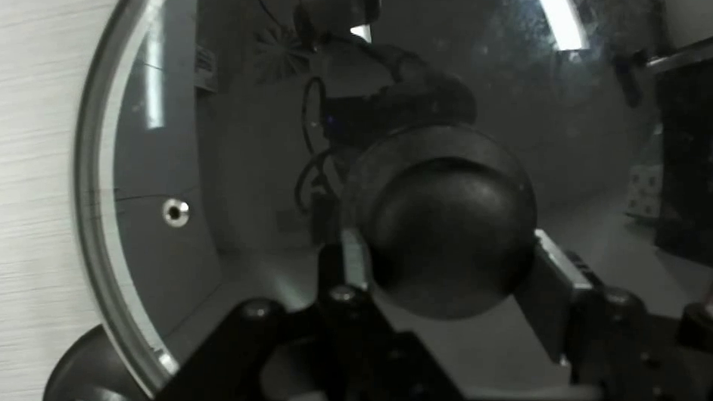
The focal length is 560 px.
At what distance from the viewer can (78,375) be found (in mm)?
241

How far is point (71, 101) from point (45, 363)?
17.2cm

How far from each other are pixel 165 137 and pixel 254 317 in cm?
11.9

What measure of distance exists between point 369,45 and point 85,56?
0.651 feet

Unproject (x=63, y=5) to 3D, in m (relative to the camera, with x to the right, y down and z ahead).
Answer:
(-0.167, -0.111, 0.312)

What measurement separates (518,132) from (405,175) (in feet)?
0.233

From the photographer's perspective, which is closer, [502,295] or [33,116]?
[502,295]

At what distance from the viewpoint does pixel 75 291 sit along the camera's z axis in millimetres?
343

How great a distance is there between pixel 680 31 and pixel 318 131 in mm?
132

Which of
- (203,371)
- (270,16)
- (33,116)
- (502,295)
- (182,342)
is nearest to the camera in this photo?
(203,371)

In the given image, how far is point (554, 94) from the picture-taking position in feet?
0.667

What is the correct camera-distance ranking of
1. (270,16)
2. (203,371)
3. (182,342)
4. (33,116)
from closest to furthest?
(203,371), (270,16), (182,342), (33,116)

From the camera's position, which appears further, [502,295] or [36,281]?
[36,281]

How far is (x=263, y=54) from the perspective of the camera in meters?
0.203

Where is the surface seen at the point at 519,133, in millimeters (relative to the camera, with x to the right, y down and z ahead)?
(60, -25, 206)

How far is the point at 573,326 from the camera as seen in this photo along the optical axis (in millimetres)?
134

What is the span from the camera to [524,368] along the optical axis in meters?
0.215

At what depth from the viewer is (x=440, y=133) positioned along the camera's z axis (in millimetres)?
164

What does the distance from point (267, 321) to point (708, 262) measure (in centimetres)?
17.8

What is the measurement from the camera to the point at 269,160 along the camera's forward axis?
210 millimetres

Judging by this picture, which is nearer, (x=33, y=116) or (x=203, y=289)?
(x=203, y=289)

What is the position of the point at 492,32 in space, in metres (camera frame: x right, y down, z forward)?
(0.048, -0.060, 0.201)

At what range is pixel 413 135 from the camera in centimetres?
16.6
